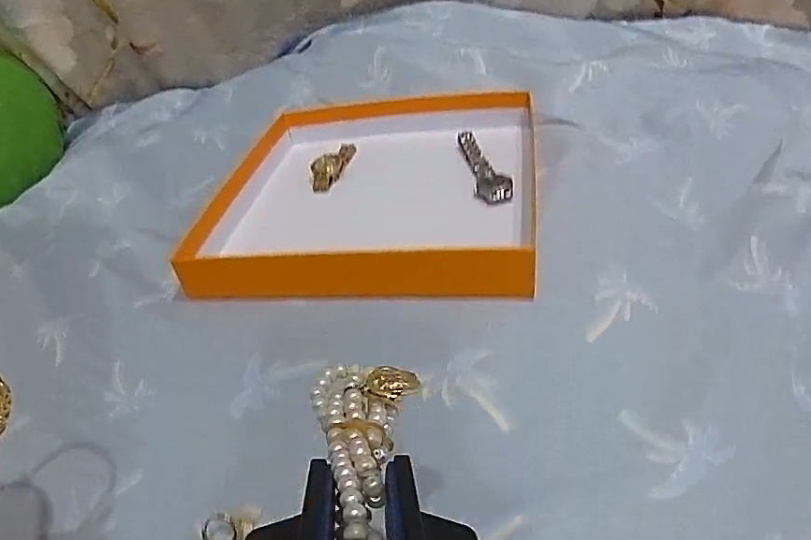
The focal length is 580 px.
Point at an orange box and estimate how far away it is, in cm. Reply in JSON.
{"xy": [402, 228], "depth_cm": 35.4}
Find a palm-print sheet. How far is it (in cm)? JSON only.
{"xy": [797, 398], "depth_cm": 20.1}
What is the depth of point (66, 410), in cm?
29.3
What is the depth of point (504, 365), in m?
0.257
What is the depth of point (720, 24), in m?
0.426
